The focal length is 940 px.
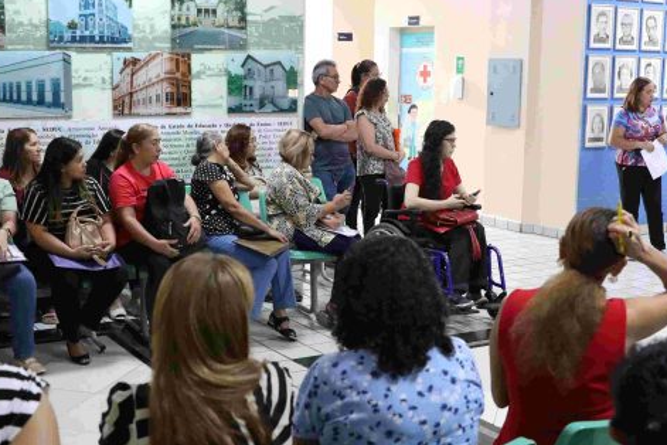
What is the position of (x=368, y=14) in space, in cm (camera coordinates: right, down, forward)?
(51, -296, 1350)

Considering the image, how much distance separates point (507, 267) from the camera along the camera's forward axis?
786 cm

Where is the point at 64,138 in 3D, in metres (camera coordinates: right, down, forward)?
(-1.63, -0.51, 5.72)

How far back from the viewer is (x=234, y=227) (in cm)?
567

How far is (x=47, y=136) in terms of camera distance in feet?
20.5

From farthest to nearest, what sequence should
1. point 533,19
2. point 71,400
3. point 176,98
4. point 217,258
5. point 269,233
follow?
point 533,19
point 176,98
point 269,233
point 71,400
point 217,258

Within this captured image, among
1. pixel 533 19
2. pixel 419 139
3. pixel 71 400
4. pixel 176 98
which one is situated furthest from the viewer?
pixel 419 139

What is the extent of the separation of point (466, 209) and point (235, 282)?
4033mm

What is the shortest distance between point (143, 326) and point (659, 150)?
4.67m

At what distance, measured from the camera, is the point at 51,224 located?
5313 millimetres

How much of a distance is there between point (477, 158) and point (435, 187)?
15.7 ft

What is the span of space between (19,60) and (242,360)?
471 cm

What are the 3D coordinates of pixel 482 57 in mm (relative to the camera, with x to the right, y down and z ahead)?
(1648, -1822, 10431)

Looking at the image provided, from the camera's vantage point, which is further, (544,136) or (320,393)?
(544,136)

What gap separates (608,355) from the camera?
98.8 inches

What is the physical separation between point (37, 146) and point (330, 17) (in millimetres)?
8494

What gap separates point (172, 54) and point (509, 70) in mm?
4200

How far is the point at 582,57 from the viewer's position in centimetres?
899

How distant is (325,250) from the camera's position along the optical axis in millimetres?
5807

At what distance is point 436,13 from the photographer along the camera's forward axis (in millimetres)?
11229

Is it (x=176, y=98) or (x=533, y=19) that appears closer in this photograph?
(x=176, y=98)

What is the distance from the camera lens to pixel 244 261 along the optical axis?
5.51m

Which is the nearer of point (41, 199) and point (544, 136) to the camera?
point (41, 199)
